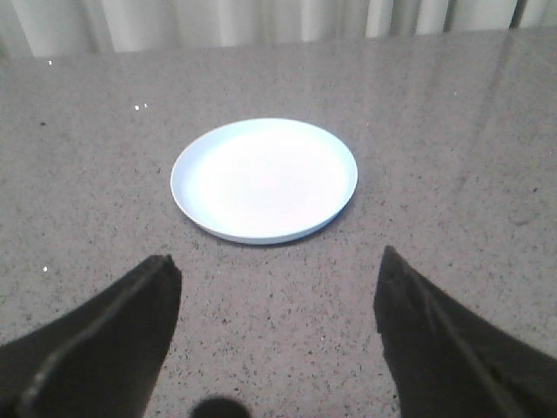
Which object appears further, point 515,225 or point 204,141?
point 204,141

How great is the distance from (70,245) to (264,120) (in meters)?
0.24

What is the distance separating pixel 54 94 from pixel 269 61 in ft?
1.01

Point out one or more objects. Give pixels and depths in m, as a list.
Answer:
- plate [264, 178]: 0.444 m

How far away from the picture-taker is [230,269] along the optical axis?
36.0 cm

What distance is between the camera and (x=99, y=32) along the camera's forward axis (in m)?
0.69

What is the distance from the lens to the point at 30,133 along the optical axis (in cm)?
52.2

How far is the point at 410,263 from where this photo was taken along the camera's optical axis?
1.170 feet

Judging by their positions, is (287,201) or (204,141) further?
(204,141)

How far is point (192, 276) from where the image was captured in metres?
0.35

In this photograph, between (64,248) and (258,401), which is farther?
(64,248)

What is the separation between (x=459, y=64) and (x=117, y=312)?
25.27 inches

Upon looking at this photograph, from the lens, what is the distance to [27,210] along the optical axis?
16.59 inches

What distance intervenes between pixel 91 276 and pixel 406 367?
0.32 meters

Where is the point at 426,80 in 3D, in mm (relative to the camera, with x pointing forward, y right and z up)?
(584, 201, 148)

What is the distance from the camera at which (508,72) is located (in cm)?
59.3

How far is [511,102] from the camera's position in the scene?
0.53 meters

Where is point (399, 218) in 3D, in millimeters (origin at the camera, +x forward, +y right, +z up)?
(396, 111, -26)
